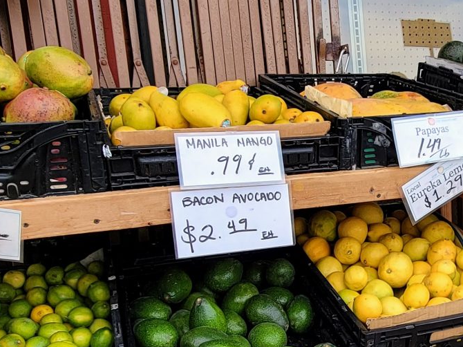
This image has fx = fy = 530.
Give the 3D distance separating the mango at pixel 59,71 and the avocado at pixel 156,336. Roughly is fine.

20 inches

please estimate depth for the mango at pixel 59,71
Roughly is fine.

38 inches

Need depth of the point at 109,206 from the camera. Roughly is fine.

32 inches

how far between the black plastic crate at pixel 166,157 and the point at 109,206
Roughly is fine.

5 inches

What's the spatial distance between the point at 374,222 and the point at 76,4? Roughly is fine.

34 inches

